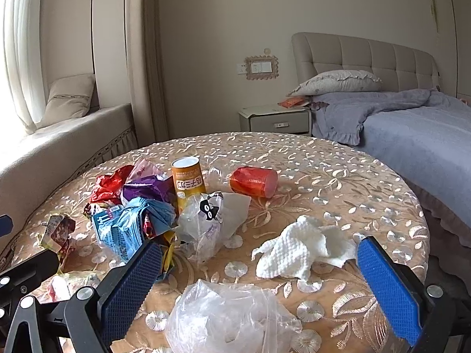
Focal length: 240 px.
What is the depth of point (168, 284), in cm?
22.3
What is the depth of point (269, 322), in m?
0.14
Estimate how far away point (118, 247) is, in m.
0.21
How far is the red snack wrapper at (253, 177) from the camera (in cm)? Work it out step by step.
Physical size ~ 4.4 cm
Edge pixels: (251, 196), (255, 167)
Size in the image = sqrt((255 - 251)**2 + (196 - 167)**2) = 29 px
Depth = focal length * physical size / size in the image = 240 * 4.4 / 29 = 36.4 cm
